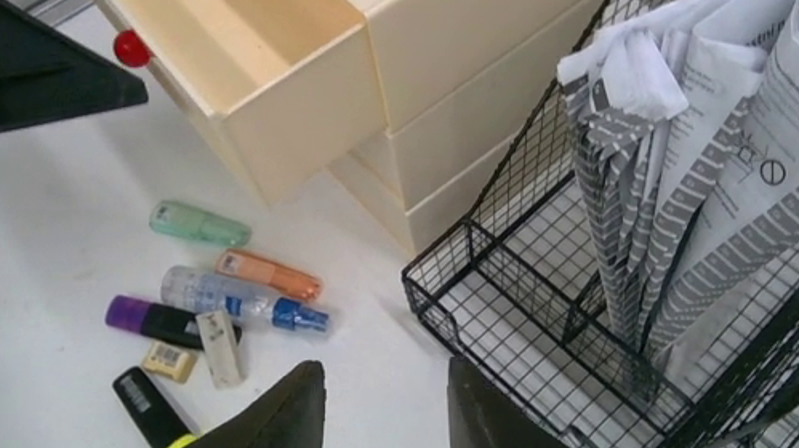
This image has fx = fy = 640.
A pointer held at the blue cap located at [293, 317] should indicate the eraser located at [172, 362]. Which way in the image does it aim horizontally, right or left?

Left.

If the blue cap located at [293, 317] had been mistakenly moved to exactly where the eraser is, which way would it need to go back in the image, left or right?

Right.

